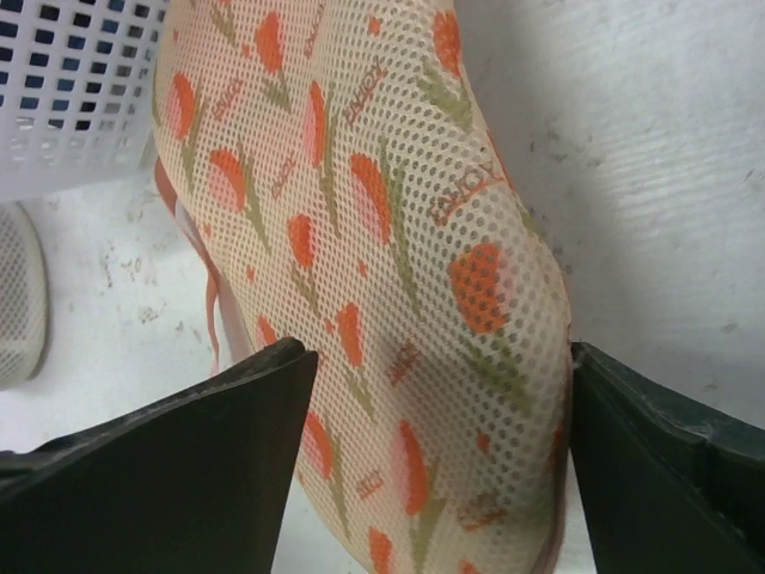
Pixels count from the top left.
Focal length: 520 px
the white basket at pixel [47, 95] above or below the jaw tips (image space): above
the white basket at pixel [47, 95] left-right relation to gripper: left
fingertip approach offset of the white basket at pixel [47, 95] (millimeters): 131
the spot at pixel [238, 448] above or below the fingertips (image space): below
